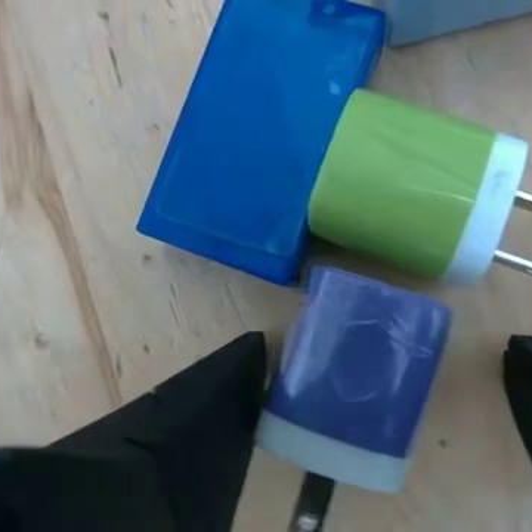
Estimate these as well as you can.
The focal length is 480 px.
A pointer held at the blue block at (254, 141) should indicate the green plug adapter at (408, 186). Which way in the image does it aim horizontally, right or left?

right

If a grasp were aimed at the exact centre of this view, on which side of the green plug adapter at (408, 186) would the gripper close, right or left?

left

